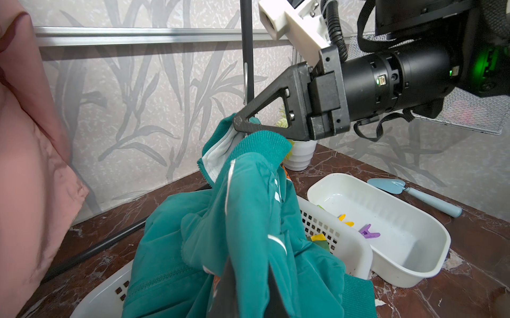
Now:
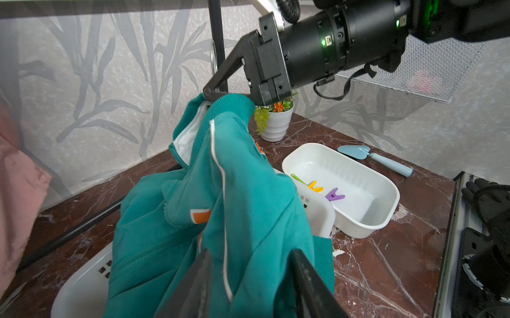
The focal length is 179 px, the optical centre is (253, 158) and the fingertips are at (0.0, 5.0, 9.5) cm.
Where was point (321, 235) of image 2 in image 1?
[358, 276]
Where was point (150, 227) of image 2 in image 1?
[172, 248]
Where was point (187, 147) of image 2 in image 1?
[214, 163]
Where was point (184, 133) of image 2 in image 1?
[213, 149]
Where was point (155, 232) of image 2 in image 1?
[176, 255]
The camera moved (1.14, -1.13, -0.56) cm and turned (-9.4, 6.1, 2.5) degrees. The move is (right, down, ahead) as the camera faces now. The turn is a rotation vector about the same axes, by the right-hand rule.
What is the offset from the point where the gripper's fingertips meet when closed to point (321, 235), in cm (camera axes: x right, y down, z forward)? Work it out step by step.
In image 1: (358, 276)
Lens distortion: small
Corrected for the turn = (358, 276) rotated by (9.4, -6.1, -2.5) degrees = (330, 229)
Shift in x = 330 - 321 = 9 px, too small to triangulate
Depth by eye: about 28.0 cm
Right of the camera: about 10.6 cm
Down from the camera: about 11.4 cm
From the fingertips = (right, down, depth) - fingertips = (10.6, 11.4, 28.0) - (0.0, 5.0, 9.5) = (10.6, 6.4, 18.5) cm
Between the fingers? no
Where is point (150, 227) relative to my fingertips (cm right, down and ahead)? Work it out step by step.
In image 1: (172, 248)
Lens distortion: small
Corrected for the turn = (172, 248) rotated by (9.4, -6.1, -2.5) degrees = (158, 221)
Shift in x = 158 - 150 = 8 px, too small to triangulate
Depth by eye: about 22.8 cm
Right of the camera: about -13.2 cm
Down from the camera: about 8.3 cm
From the fingertips = (right, down, depth) - fingertips = (-13.2, 8.3, 22.8) - (0.0, 5.0, 9.5) = (-13.2, 3.3, 13.3) cm
Between the fingers? no
